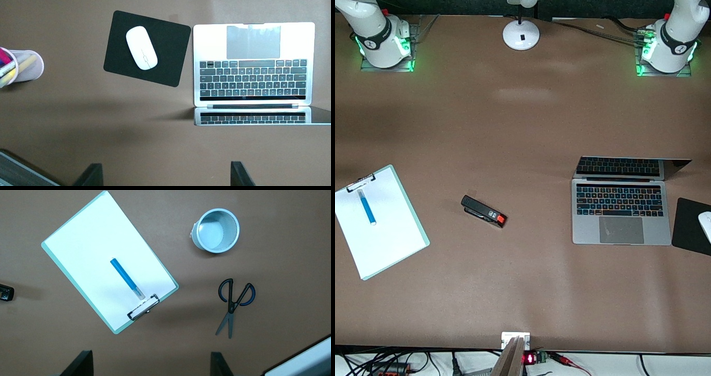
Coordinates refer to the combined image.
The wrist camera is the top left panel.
end effector lateral offset to the laptop near <253, 69> (centimeters; count right as positive) = 19.3
gripper advance to level with the laptop near <253, 69> (centimeters) = 40.1
Tool tip up/down in camera frame to the laptop near <253, 69> = up
